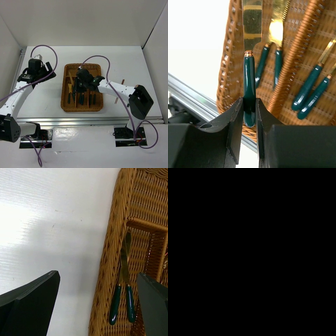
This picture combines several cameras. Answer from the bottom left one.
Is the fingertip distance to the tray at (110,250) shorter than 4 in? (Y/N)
N.

